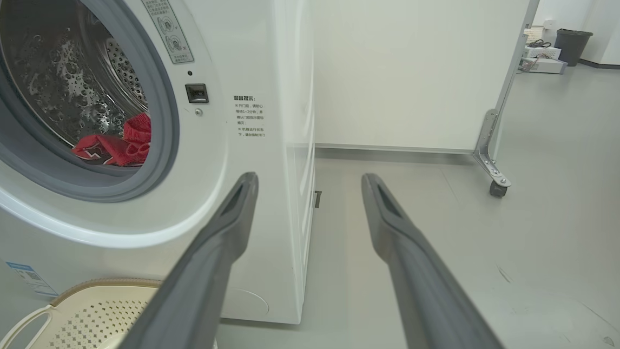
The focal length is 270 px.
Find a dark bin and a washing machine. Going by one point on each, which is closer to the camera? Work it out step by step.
Dark bin: at (572, 39), depth ≈ 211.1 cm
Washing machine: at (101, 44), depth ≈ 57.1 cm
Compare the depths: 57.1 < 211.1
Closer: washing machine
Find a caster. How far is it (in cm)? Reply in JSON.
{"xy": [498, 190], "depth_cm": 76.0}
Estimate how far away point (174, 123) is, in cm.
28.4
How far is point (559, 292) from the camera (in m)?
0.506
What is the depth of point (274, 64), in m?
0.228
